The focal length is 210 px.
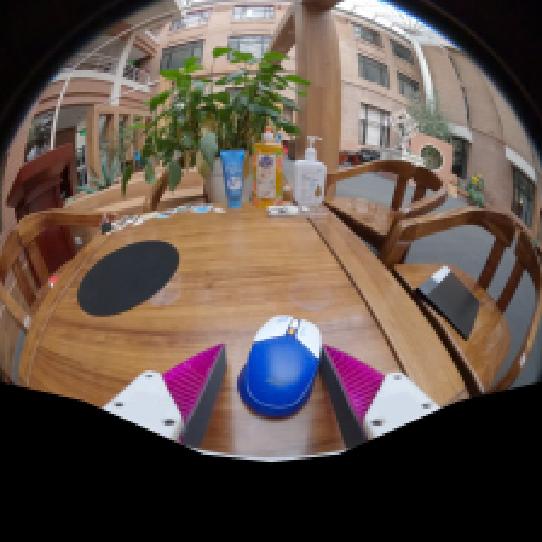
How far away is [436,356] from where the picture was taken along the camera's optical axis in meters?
0.17

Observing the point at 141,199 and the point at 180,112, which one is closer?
the point at 180,112

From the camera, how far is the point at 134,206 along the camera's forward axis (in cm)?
139.2

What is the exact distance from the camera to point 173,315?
23.5cm

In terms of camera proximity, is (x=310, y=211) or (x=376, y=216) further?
(x=376, y=216)

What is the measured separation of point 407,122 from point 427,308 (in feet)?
20.47

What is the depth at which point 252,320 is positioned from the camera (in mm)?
236

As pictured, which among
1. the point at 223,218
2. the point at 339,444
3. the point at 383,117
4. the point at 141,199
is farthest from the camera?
the point at 383,117

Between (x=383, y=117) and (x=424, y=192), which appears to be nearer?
(x=424, y=192)

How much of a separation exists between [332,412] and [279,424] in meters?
0.05

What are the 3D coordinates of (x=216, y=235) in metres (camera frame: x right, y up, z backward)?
(-0.110, 0.069, -0.412)

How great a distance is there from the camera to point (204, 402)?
0.09 m

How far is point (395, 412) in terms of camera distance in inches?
2.46

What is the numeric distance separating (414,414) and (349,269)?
27.6 cm

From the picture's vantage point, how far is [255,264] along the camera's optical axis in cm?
33.0

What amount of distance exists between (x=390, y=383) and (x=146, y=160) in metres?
1.26

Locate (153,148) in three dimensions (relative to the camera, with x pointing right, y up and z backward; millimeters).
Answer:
(-615, 635, -838)

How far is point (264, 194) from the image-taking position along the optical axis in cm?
53.6

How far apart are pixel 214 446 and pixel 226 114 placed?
1153 millimetres

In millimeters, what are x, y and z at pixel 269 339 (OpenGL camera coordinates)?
(-1, -56, -164)

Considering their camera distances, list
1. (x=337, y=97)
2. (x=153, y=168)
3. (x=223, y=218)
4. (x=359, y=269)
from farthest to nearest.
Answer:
(x=337, y=97) → (x=153, y=168) → (x=223, y=218) → (x=359, y=269)

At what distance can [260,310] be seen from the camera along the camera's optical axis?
24.9 centimetres

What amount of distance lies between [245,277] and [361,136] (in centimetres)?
837.4
